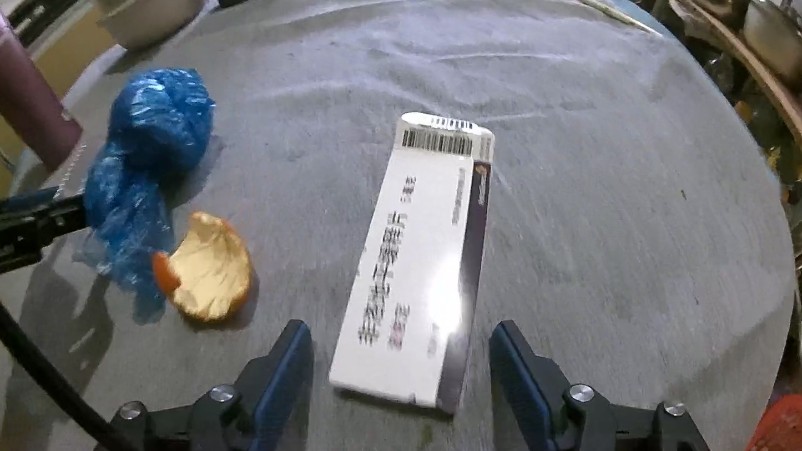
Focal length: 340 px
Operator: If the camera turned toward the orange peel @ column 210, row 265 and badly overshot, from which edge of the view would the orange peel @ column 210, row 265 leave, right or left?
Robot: right
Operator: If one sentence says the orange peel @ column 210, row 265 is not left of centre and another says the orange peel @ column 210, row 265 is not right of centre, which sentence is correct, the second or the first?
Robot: the second
